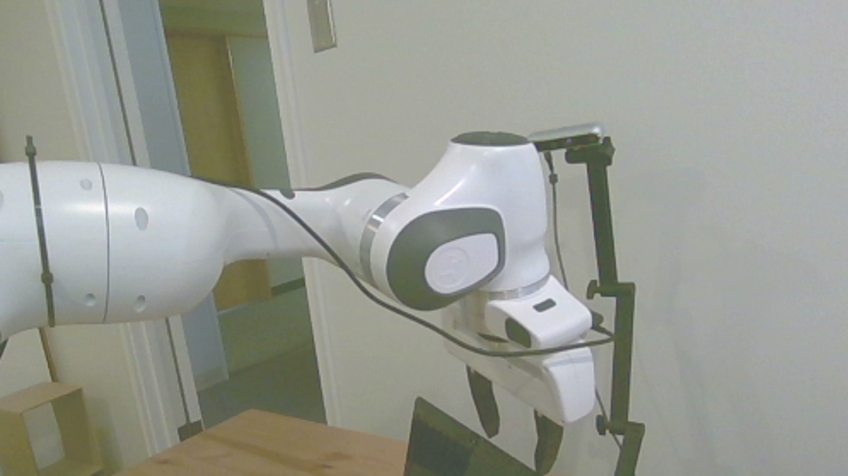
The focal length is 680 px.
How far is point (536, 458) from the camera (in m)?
0.697
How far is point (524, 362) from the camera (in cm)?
64.2
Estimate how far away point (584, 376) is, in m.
0.602
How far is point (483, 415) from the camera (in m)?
0.765
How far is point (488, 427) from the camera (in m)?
0.771
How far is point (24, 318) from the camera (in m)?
0.414
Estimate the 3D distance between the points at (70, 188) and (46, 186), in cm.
1.3
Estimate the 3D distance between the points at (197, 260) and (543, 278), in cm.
32.4
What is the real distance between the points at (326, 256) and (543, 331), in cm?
21.0
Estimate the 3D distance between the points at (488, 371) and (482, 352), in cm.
2.1
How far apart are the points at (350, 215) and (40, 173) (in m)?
0.271
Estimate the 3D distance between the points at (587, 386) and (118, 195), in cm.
42.3
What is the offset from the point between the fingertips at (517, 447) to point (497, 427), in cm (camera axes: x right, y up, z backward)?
-1.6, 1.8, -3.2
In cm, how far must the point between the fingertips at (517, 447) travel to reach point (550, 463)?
5.0
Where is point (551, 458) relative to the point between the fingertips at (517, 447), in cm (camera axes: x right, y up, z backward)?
2.4, -0.3, 4.7
